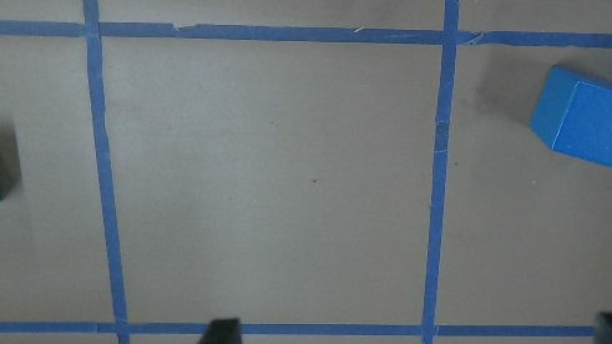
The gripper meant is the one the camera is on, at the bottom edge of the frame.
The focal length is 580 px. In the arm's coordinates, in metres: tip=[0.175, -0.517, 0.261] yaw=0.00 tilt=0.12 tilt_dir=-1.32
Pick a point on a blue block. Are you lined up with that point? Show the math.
Blue block: at (586, 119)
Going straight down, the gripper lands at: (377, 118)
Offset right in the picture ≈ 0.131 m
Offset up in the picture ≈ 0.007 m
Picture right, in the arm's axes = (cos(yaw), sin(yaw)) = (cos(0.00), sin(0.00)) = (1.000, 0.000)
Picture up, in the arm's axes = (-sin(yaw), cos(yaw)) = (0.000, 1.000)
Move = offset right * picture right + offset up * picture up = 0.131 * (1.000, 0.000) + 0.007 * (0.000, 1.000) = (0.131, 0.007) m
New position = tip + move = (0.175, -0.517) + (0.131, 0.007) = (0.306, -0.510) m
Length of the move = sqrt(0.131^2 + 0.007^2) = 0.131 m
Lined up (within 0.02 m)? 0.131 >= 0.02, so no
